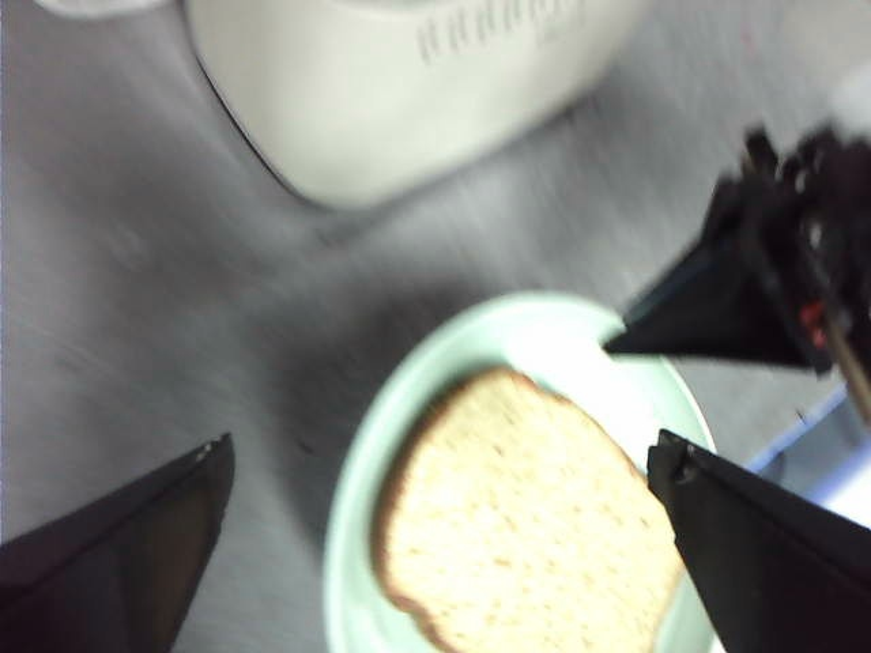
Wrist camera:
In the wrist camera, up or down from the end effector centerline, how far is the bread?
=> 9.8 cm down
Need the left-right offset of the mint-green plate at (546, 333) wrt the fingertips.
=> 4.6 cm to the right
How far should the end effector advance along its axis to be level with the bread?
=> About 9.1 cm
